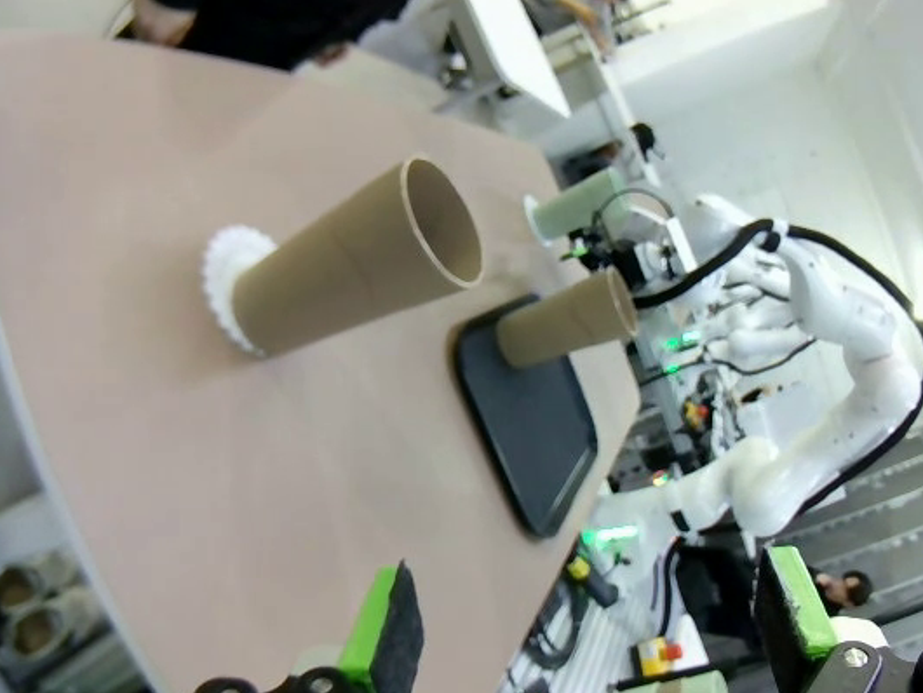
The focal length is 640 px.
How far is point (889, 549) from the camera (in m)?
4.053
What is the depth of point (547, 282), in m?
1.042
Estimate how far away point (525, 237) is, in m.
1.018
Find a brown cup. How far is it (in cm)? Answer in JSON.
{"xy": [396, 246], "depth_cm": 33.7}
